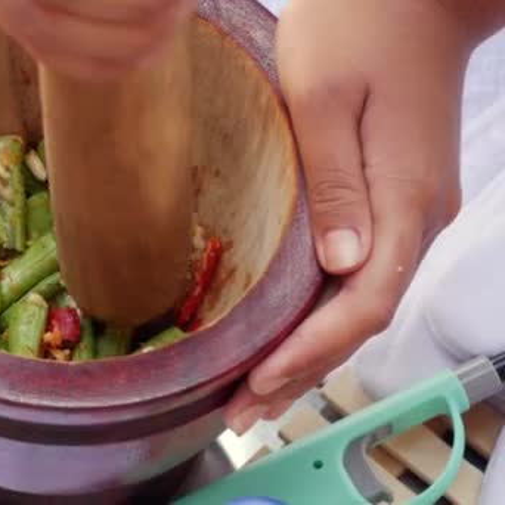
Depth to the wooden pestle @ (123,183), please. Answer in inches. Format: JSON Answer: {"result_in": 27.3}
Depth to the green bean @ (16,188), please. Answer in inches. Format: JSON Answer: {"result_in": 31.4}
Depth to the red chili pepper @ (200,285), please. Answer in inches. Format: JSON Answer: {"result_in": 31.0}
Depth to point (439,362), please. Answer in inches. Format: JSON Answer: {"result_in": 32.0}
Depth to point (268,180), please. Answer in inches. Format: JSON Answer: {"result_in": 29.0}
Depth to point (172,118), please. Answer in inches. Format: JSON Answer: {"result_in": 26.8}
